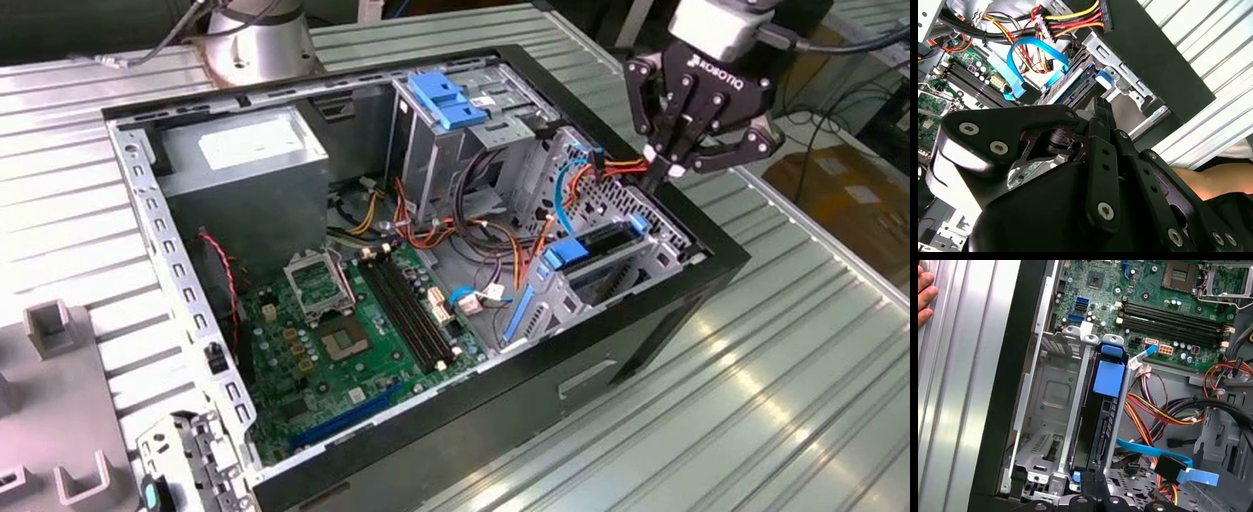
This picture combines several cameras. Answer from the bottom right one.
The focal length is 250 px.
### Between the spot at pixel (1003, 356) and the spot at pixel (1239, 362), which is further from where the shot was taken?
spot at pixel (1239, 362)

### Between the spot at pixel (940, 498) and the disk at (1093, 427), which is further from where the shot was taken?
spot at pixel (940, 498)

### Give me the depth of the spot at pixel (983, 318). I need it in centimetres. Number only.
36.0

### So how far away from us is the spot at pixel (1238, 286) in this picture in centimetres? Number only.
34.6

